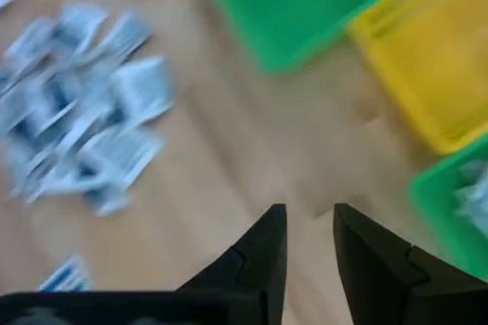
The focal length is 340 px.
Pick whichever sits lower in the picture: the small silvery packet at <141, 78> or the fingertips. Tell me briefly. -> The fingertips are lower in the picture.
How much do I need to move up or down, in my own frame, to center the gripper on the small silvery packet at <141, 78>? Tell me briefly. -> A correction of 26 mm up.
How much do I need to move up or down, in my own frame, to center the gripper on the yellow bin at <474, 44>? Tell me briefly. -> A correction of 54 mm up.
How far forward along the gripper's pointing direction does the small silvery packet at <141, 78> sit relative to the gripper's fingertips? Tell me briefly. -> 200 mm from the fingertips.
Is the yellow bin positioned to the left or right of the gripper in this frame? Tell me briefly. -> Right.
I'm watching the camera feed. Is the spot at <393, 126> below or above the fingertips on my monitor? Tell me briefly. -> In the image, the spot at <393, 126> is above the fingertips.
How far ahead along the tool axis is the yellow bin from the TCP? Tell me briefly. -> Something like 191 mm.
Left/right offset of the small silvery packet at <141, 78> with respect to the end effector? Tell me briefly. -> Looks like 135 mm to the left.
